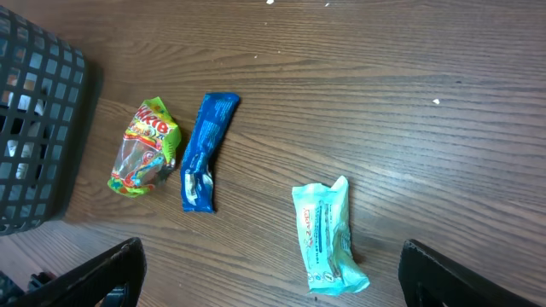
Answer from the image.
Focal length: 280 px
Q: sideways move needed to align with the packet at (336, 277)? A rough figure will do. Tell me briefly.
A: Should be 66 mm right.
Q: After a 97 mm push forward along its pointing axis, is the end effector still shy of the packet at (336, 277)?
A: yes
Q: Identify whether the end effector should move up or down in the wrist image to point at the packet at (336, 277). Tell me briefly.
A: Down, in the image.
